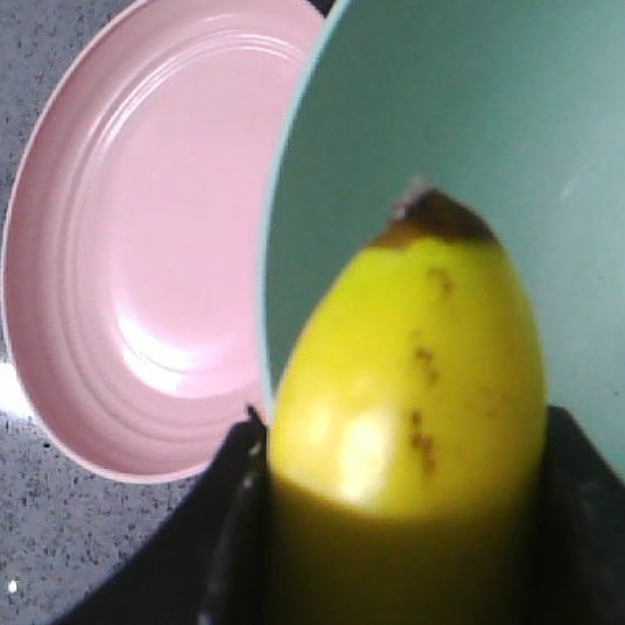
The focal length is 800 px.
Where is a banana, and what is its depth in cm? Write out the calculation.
Pixel: (410, 426)
Endpoints: (272, 425), (543, 430)
Size in the image = √((543 - 272)² + (430 - 425)²) = 271 px
Real size ≈ 3.2 cm
Depth = focal length · real size / size in the image = 800 · 3.2 / 271 = 9.4 cm
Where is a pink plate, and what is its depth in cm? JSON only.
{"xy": [132, 242], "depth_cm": 35.6}
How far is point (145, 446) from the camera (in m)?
0.311
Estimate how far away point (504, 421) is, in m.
0.090
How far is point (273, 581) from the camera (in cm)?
7.4
